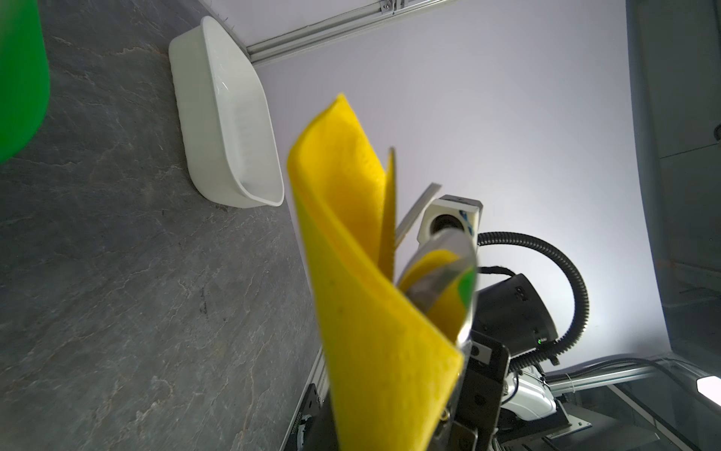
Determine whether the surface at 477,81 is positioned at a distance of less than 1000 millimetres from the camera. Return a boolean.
True

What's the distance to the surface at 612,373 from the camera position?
Approximately 68.8 centimetres.

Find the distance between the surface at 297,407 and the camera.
Approximately 46.5 centimetres.

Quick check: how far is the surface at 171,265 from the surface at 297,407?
Approximately 34.6 centimetres.

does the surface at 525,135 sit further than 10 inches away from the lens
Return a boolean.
True

